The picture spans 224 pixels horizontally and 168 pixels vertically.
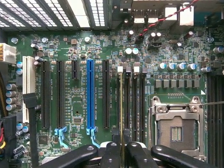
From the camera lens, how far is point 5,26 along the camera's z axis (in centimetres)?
18.0

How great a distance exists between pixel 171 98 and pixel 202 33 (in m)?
0.101

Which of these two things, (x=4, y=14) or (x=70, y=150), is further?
(x=70, y=150)

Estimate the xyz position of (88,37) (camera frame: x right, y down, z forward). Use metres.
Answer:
(-0.033, -0.063, 0.194)

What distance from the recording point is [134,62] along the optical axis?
0.195 metres

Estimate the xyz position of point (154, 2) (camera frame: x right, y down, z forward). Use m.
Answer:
(0.049, -0.095, 0.165)

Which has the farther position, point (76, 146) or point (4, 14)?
point (76, 146)

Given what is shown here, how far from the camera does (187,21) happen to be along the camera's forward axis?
0.551ft

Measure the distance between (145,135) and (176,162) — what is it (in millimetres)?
106

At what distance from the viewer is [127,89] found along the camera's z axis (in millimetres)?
192

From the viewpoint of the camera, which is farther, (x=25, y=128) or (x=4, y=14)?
(x=25, y=128)

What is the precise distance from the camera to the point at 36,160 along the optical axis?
187mm

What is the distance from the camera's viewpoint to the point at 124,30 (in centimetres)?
19.6

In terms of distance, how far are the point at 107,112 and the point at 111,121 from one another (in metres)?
0.016

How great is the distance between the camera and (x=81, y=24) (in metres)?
0.180

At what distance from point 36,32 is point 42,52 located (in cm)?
2.8

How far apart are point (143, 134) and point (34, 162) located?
151 mm

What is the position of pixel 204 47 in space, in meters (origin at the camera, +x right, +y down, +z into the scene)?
(0.130, -0.051, 0.197)

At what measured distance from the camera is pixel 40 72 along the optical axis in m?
0.194

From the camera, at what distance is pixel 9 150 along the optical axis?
0.584ft

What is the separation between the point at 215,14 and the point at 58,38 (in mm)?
210
